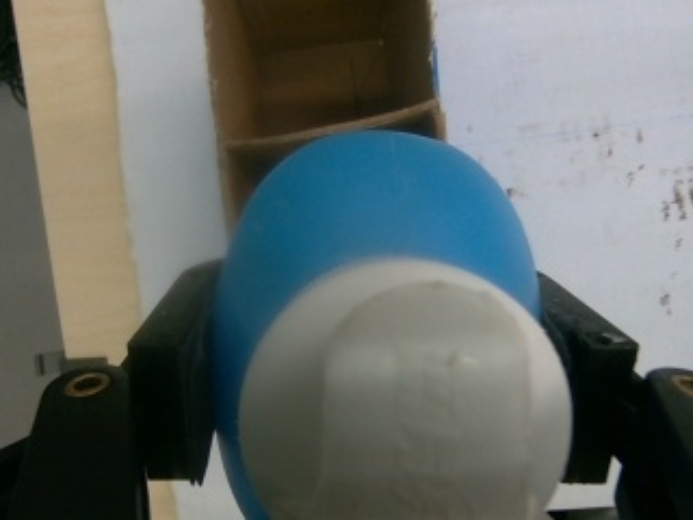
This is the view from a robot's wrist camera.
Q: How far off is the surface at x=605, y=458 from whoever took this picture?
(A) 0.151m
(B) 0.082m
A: (B) 0.082m
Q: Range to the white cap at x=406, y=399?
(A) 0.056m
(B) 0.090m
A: (A) 0.056m
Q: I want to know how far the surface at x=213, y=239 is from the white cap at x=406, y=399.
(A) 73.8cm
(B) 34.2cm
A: (B) 34.2cm
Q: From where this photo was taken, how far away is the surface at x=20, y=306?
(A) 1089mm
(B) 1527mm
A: (A) 1089mm
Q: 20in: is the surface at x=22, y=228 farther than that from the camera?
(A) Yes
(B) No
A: (A) Yes
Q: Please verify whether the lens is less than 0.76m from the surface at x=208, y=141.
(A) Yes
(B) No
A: (A) Yes
